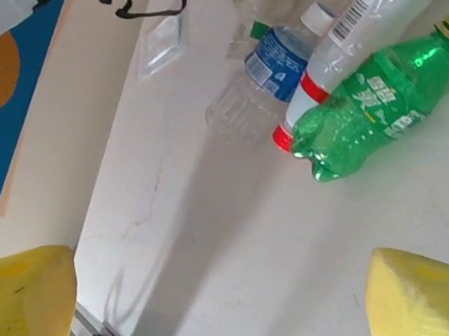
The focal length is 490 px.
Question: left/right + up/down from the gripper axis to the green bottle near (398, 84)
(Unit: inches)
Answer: right: 4.9 inches, down: 2.8 inches

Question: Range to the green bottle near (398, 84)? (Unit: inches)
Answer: 13.3 inches

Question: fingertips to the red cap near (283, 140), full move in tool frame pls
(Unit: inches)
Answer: right: 2.3 inches, down: 6.4 inches, forward: 12.1 inches

